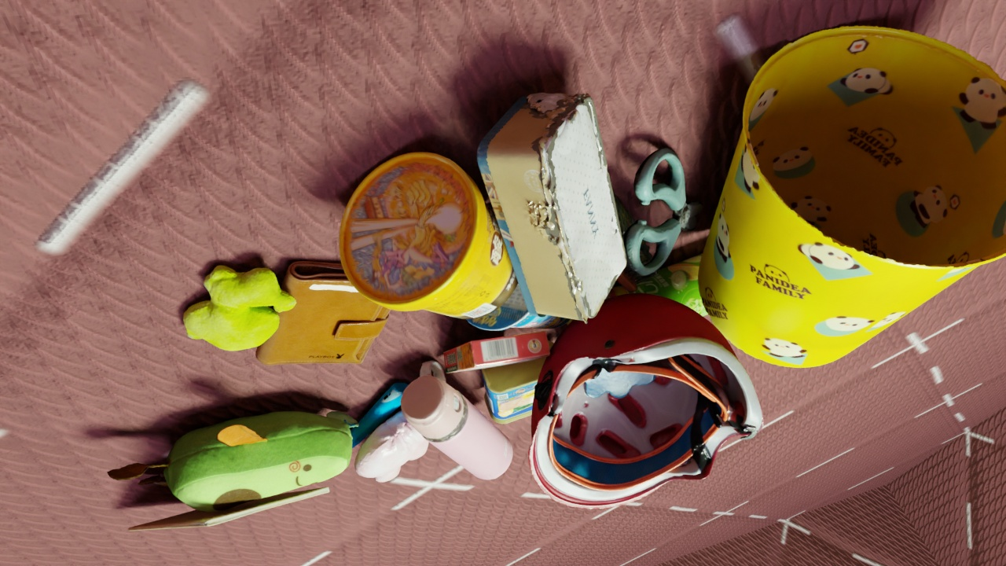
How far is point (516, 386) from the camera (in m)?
0.86
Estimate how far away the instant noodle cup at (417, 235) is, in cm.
57.2
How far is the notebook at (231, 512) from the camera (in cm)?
83.4
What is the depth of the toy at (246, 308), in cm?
60.8
